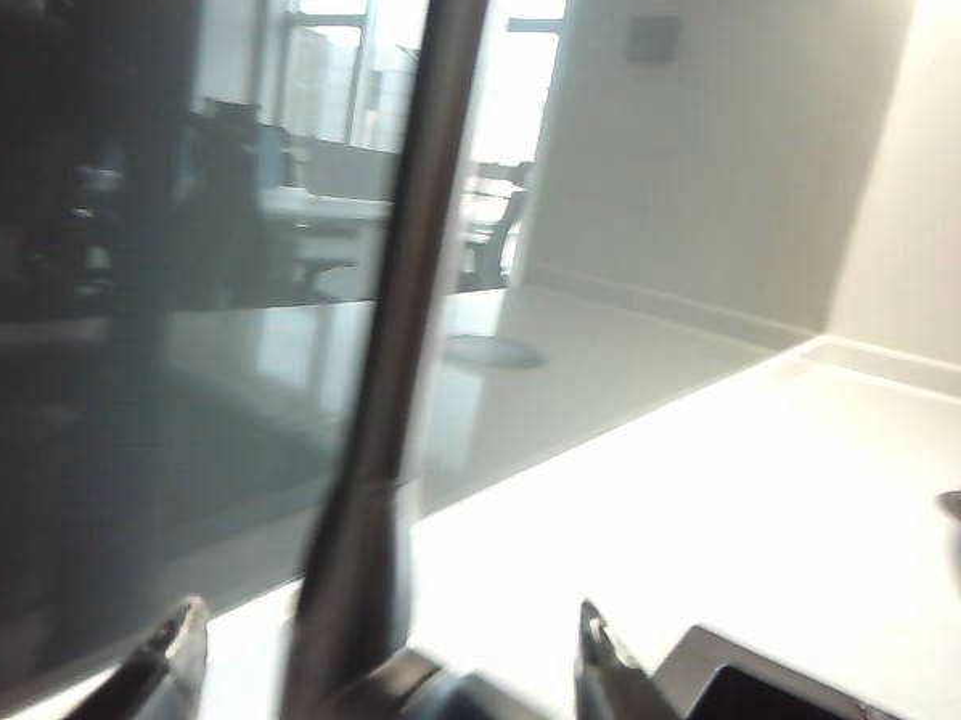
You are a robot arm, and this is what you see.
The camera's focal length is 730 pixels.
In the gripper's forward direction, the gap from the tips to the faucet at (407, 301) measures 12.1 cm.
